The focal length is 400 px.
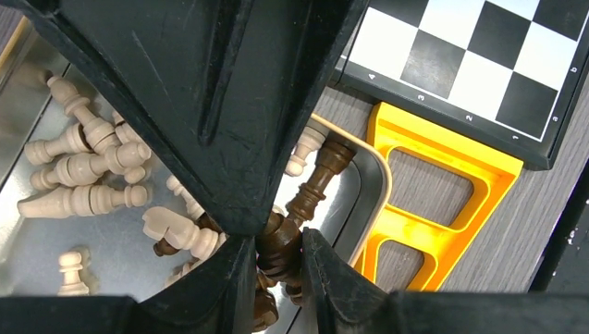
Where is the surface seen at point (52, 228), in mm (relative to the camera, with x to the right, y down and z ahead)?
(-137, 35, 220)

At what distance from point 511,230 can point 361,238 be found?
0.127 m

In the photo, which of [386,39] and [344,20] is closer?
[344,20]

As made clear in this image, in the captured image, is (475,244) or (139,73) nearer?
(139,73)

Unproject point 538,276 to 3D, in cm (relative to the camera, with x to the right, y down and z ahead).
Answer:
(16.0, 7.2, 26.2)

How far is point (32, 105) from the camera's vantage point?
21.1 centimetres

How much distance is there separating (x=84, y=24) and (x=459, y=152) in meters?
0.213

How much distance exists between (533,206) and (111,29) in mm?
268

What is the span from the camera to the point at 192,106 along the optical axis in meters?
0.098

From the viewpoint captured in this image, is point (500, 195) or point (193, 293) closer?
point (193, 293)

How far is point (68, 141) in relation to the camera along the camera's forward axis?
20.6 centimetres

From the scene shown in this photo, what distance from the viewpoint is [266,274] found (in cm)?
13.9

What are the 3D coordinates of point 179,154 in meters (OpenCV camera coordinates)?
(-0.030, -0.003, 0.103)

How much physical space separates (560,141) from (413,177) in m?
0.091

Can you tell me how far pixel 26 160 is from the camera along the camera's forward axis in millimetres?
218

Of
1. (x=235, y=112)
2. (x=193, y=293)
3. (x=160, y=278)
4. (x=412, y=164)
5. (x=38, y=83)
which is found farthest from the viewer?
(x=412, y=164)

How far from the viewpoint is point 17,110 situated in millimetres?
198

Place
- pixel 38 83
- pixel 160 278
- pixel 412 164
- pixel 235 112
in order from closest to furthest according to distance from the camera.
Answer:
pixel 235 112 → pixel 38 83 → pixel 160 278 → pixel 412 164

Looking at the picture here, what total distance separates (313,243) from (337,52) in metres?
0.058

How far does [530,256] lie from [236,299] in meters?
0.233

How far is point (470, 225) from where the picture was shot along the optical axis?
9.43 inches

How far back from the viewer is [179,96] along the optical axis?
0.313 feet

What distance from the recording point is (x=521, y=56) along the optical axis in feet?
0.800
